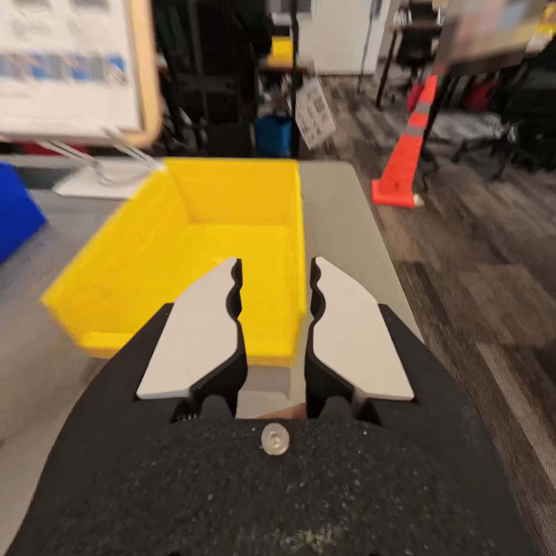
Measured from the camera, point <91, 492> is 0.04 metres away.
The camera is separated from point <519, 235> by 1.50 metres.
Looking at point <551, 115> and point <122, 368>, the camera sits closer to point <122, 368>.
